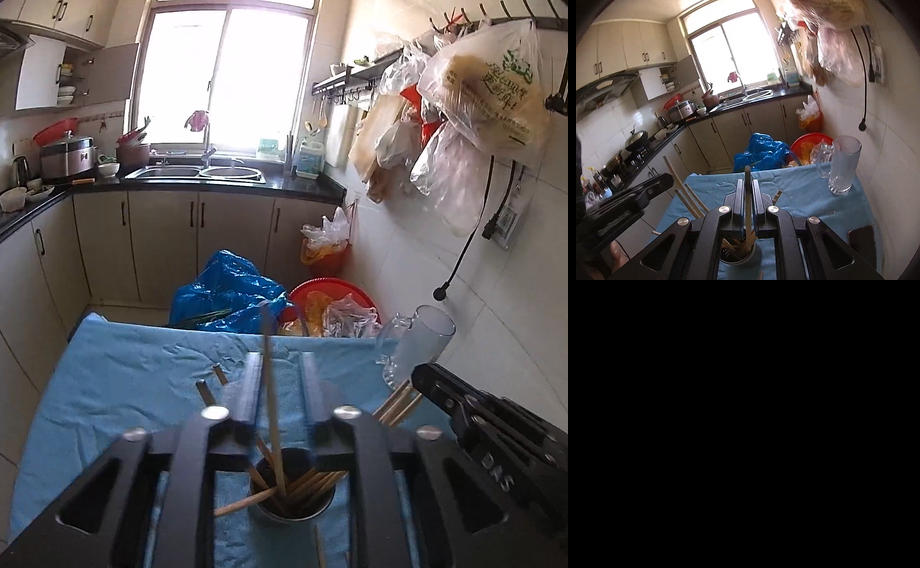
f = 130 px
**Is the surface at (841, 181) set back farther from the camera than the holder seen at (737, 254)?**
yes

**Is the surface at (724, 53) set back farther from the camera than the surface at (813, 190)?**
yes

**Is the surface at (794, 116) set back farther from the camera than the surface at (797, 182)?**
yes

